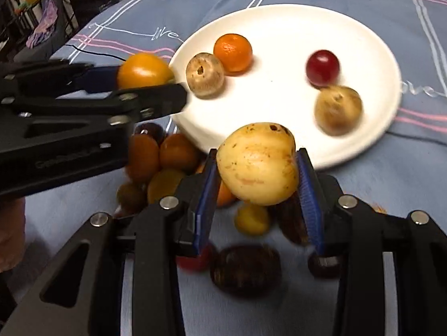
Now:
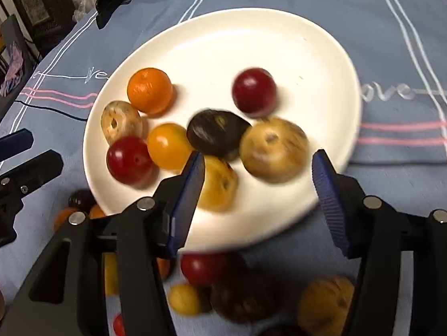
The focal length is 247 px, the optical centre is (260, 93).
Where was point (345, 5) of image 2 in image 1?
[390, 21]
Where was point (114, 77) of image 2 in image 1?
[195, 37]
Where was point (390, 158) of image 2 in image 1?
[415, 134]
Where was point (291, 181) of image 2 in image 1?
[344, 134]
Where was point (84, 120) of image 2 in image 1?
hidden
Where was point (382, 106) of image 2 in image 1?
[412, 98]
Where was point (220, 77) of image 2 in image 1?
[289, 55]
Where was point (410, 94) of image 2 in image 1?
[434, 94]
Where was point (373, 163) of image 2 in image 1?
[403, 135]
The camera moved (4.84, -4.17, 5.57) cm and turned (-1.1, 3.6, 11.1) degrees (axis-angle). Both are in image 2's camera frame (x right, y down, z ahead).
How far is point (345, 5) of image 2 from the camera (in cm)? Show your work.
In image 1: (390, 21)
Lens distortion: too large to triangulate
Depth by eye ≈ 29.6 cm
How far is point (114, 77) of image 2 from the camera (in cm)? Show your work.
In image 1: (195, 37)
Lens distortion: too large to triangulate
Depth by eye ≈ 24.4 cm
